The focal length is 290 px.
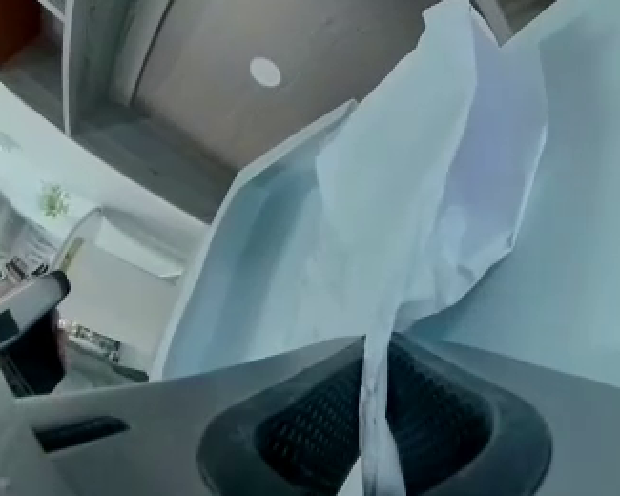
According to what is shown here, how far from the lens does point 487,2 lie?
0.373 ft

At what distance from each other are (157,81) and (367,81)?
0.373 meters

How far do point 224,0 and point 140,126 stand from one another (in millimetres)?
355

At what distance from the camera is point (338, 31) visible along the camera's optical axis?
0.283 metres

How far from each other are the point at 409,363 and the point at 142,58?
55.8cm

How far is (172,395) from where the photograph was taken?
71 mm

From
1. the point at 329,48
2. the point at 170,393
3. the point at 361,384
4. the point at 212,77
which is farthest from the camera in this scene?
the point at 212,77

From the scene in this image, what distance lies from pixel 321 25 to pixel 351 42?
4.2 cm

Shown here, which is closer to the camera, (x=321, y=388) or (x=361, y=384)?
(x=321, y=388)

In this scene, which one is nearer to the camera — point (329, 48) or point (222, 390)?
point (222, 390)

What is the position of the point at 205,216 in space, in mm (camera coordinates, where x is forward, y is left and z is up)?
(622, 224, 62)

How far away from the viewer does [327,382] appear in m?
0.085

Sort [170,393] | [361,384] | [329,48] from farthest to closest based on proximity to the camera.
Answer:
[329,48] → [361,384] → [170,393]

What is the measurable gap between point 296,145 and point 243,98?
214 millimetres

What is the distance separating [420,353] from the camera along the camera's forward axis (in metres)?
0.089

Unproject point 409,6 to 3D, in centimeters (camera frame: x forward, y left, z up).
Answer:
(22.6, -9.2, 25.3)

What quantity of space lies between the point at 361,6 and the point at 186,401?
0.354m

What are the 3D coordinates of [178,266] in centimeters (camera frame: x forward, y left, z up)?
(197.8, 88.5, -13.5)

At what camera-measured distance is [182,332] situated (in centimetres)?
31.5

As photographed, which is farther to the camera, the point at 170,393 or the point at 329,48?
the point at 329,48

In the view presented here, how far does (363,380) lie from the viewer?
10.4 cm

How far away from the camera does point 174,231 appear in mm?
1271

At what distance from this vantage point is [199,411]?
0.067m
